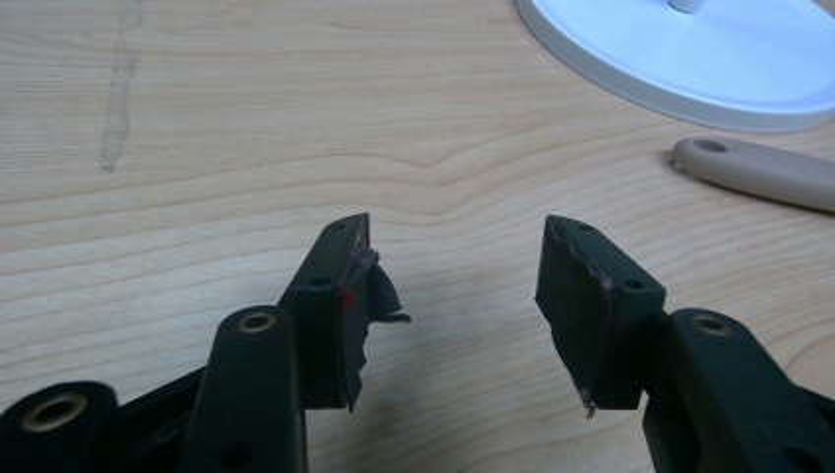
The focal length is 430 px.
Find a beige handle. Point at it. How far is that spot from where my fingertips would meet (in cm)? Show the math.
Where the fingertips would meet: pixel (455, 244), depth ≈ 11.2 cm
Beige handle: pixel (778, 174), depth ≈ 17.7 cm
Forward = object depth - fingertip depth = 17.7 - 11.2 = 6.5 cm
Right of the fingertips ≈ 14.1 cm
Down from the fingertips ≈ -2.8 cm
Total distance = sqrt(forward^2 + right^2 + down^2) = sqrt(6.5^2 + 14.1^2 + (-2.8)^2) = 15.8 cm
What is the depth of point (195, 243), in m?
0.147
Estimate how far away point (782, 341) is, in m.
0.149
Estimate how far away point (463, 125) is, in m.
0.196
